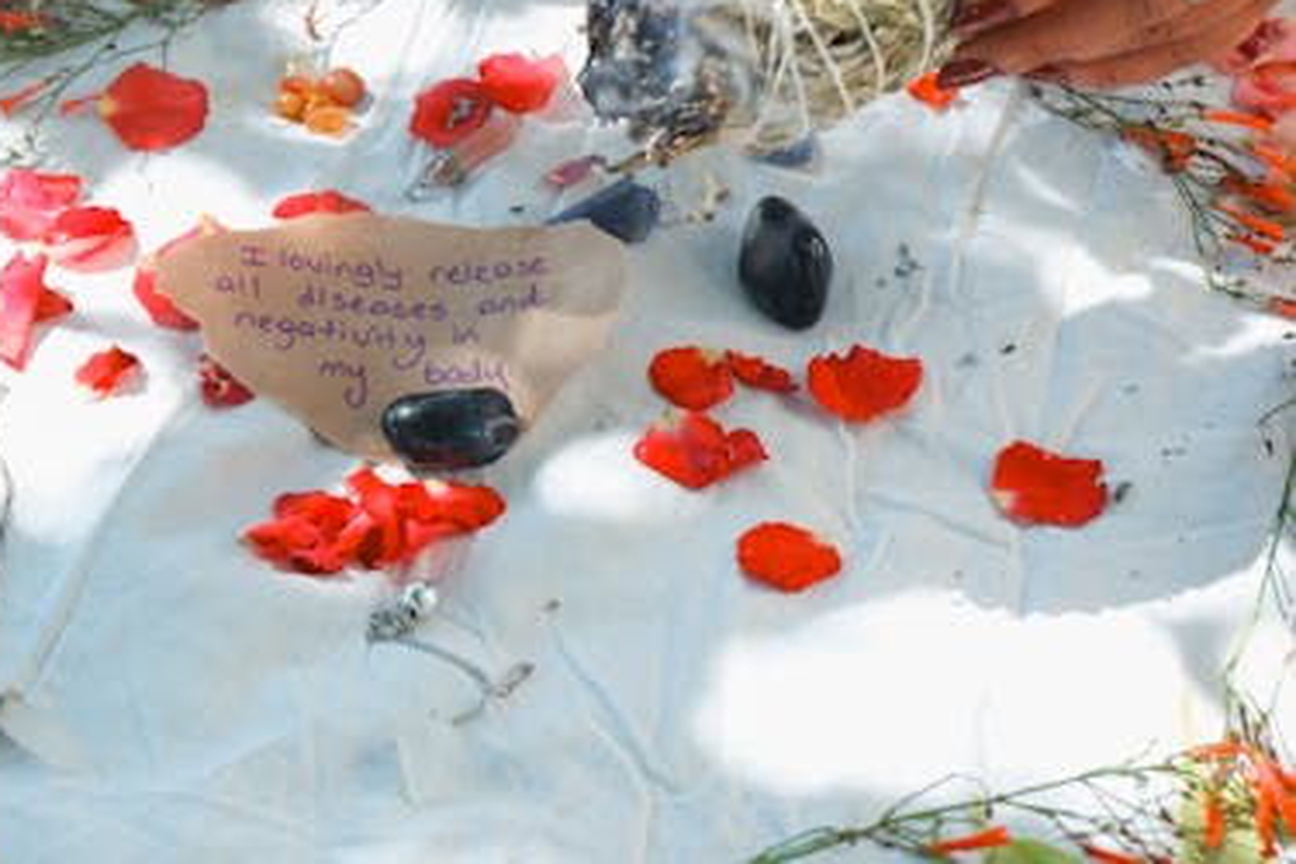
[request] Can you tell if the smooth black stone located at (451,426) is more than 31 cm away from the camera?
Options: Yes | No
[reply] Yes
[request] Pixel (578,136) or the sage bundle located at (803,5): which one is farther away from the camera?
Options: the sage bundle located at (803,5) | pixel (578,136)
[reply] pixel (578,136)
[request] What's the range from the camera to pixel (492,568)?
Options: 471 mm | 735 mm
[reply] 735 mm
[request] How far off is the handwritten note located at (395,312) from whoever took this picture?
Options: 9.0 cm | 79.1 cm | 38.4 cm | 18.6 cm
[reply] 79.1 cm
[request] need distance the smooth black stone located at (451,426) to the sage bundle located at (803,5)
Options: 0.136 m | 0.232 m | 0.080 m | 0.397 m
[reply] 0.136 m
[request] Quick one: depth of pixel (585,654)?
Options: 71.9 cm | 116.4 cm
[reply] 71.9 cm
